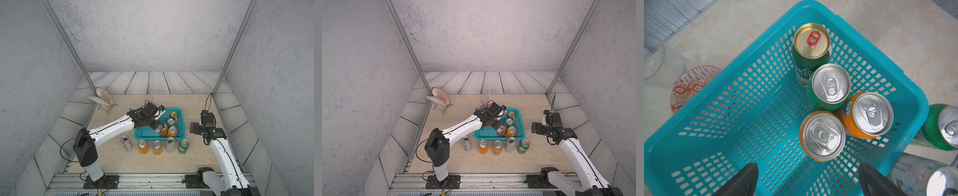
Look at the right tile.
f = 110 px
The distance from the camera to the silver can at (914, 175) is 12.2 cm.
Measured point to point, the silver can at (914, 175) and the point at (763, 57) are 26.3 cm apart.
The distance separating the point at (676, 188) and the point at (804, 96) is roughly 24.0 cm.
